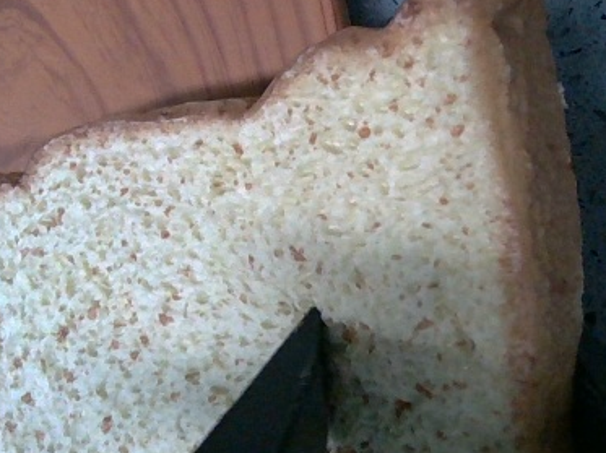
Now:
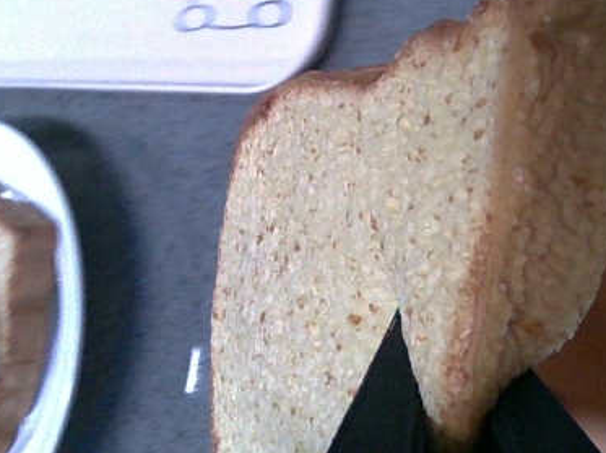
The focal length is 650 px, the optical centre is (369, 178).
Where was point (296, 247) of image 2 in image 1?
moved
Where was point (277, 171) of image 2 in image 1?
moved
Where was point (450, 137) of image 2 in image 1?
moved
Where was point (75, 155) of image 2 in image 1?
out of view
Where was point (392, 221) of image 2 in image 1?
moved
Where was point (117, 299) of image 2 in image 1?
out of view
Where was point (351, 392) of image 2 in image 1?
moved
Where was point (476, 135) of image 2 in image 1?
moved
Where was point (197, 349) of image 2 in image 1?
out of view
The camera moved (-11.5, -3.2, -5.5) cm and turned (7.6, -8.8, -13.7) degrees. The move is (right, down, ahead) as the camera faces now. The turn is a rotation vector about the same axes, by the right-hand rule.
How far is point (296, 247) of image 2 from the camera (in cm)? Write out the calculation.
In image 1: it moved, so can't triangulate
Depth: about 13.7 cm
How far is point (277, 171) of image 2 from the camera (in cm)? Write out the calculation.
In image 1: it moved, so can't triangulate
Depth: about 15.2 cm
